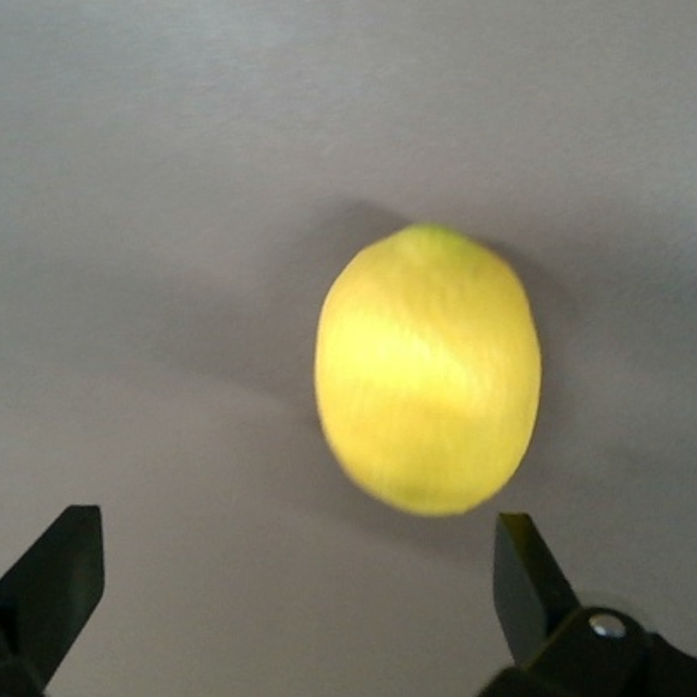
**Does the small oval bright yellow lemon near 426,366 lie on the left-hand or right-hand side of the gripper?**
right

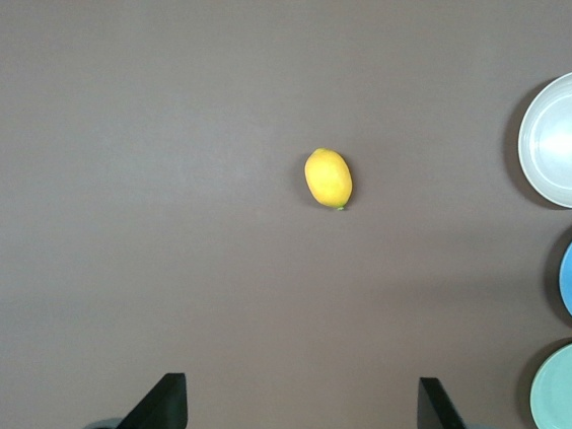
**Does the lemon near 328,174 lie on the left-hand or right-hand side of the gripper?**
right

